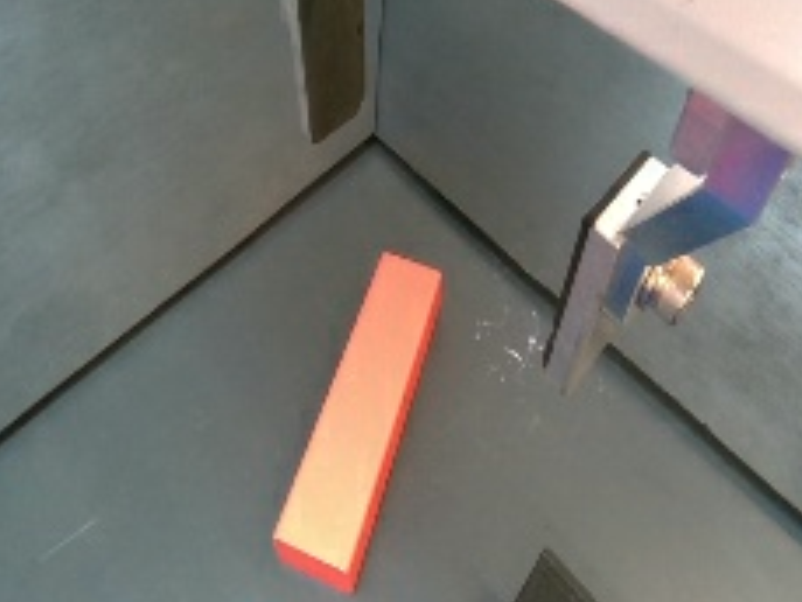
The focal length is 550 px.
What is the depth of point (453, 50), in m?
0.396
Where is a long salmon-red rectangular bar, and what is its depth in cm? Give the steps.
Location: (358, 418)
Endpoints: (323, 408), (399, 433)
Apparent size = √((399 − 323)² + (433 − 408)²) = 80 px
Physical size ≈ 4.2 cm
Depth = focal length × physical size ÷ apparent size = 550 × 4.2 ÷ 80 = 28.9 cm
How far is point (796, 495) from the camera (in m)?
0.288
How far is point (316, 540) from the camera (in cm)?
26.2
